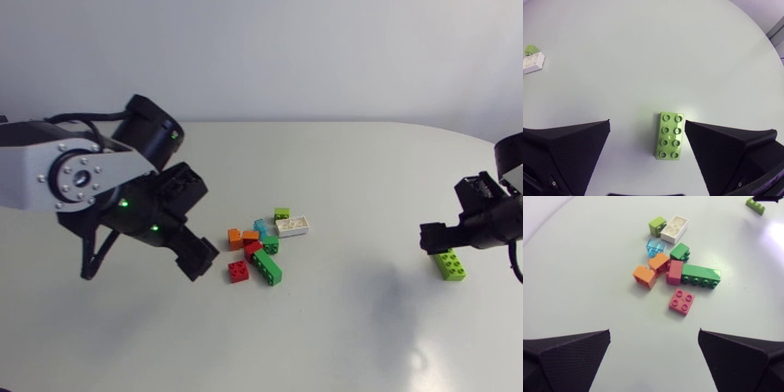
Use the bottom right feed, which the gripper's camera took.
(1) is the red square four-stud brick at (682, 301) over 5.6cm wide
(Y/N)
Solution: N
